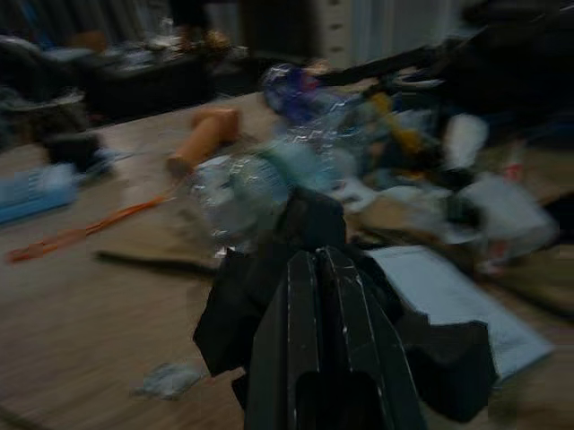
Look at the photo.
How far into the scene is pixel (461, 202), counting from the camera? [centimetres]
23 centimetres or so.
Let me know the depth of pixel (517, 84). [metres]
It's about 0.33 metres away.
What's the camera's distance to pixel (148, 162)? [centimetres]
42 centimetres, roughly.
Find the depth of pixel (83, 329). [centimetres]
Somewhere near 23 centimetres.
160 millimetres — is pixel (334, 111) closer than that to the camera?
no
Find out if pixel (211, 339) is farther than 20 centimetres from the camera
no
